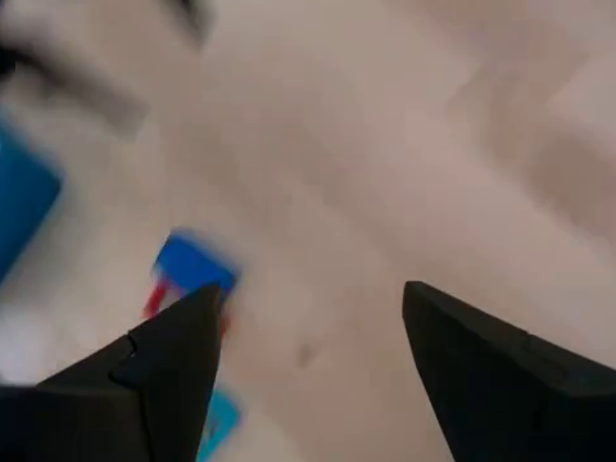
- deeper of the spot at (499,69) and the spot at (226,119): The spot at (226,119).
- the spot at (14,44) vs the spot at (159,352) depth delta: 9.5 cm.
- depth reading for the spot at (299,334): 30.4 cm.
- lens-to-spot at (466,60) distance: 29.0 cm.
